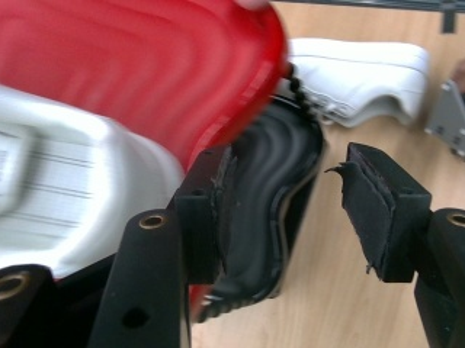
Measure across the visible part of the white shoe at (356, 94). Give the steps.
Real size ≈ 12.6 cm
Edges: (355, 125), (359, 43)
Size in the image = √((359 - 355)² + (125 - 43)²) = 82 px
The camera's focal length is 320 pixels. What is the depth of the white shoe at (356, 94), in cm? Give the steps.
Distance = focal length × real size / size in the image = 320 × 12.6 / 82 = 49.2 cm
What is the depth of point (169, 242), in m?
0.068
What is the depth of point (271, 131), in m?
0.435
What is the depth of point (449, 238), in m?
0.068
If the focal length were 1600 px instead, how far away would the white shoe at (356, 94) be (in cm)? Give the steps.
Distance = focal length × real size / size in the image = 1600 × 12.6 / 82 = 245.9 cm
